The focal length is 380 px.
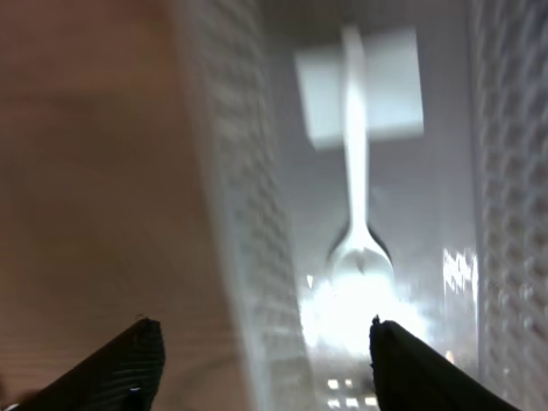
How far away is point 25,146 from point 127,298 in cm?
12.0

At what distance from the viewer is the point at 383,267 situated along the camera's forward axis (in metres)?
0.223

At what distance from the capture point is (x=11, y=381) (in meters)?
0.288

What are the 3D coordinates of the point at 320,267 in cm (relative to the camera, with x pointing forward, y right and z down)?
(22.9, 2.8, 3.7)

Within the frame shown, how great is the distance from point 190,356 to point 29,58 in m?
0.217

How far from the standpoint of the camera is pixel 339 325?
0.776 feet

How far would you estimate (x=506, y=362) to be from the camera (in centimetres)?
22.6

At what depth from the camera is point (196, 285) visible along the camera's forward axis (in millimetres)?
245

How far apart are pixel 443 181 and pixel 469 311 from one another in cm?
7.9

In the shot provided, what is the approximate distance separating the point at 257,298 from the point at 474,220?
13.4 centimetres

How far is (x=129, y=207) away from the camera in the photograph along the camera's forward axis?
0.239m

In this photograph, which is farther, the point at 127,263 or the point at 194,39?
the point at 127,263

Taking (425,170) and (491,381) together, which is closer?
(425,170)

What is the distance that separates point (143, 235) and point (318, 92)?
140mm

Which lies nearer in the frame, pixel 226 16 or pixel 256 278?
pixel 226 16

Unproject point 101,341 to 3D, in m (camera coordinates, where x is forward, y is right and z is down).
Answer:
(0.267, -0.124, 0.098)

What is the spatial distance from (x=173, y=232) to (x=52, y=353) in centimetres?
14.3

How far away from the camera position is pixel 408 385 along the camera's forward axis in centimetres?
7.1

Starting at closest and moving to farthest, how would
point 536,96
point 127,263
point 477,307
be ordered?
point 536,96 → point 477,307 → point 127,263

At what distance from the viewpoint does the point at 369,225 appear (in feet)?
0.716

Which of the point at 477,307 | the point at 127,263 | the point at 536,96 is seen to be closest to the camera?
the point at 536,96

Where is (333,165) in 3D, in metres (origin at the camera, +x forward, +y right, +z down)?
(0.213, 0.033, -0.022)

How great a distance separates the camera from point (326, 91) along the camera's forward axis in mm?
204
